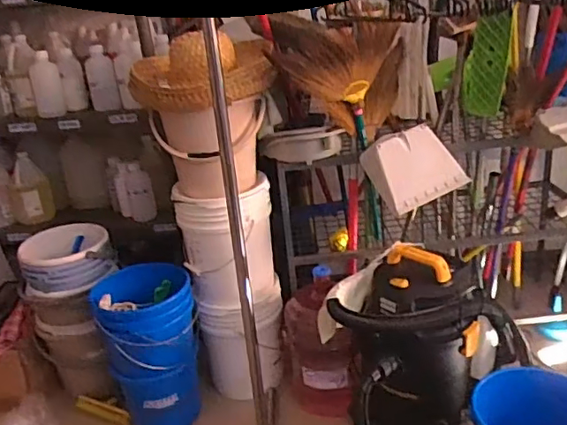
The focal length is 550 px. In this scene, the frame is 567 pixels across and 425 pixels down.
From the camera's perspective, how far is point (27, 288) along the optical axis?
6.091ft

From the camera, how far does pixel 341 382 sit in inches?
67.97

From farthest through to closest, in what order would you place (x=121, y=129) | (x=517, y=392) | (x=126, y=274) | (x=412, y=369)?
(x=121, y=129), (x=126, y=274), (x=412, y=369), (x=517, y=392)

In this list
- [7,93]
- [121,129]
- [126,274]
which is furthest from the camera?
[121,129]

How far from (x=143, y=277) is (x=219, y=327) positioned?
0.302 metres

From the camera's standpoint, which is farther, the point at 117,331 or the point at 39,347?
the point at 39,347

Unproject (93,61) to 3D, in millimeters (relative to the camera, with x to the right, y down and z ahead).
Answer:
(-647, -515, 1884)

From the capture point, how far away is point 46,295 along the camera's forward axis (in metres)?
1.783

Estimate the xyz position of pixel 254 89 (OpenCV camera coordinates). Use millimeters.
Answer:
(-78, -334, 1500)

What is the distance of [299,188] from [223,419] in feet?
3.071

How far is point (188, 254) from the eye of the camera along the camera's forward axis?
5.727ft

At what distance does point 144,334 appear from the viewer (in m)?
1.650

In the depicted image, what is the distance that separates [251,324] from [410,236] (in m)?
0.941

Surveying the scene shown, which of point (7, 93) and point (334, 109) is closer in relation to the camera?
point (334, 109)

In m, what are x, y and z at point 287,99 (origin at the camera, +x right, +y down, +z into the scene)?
(0.014, -0.400, 1.954)

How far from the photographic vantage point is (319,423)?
1688mm

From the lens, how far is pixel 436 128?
70.47 inches

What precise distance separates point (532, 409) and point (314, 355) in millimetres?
679

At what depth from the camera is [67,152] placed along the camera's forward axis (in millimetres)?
2079

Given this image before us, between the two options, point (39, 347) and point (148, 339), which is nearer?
point (148, 339)

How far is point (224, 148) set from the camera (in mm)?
1286

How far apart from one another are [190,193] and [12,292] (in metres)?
0.846

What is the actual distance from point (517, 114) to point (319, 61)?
0.645m
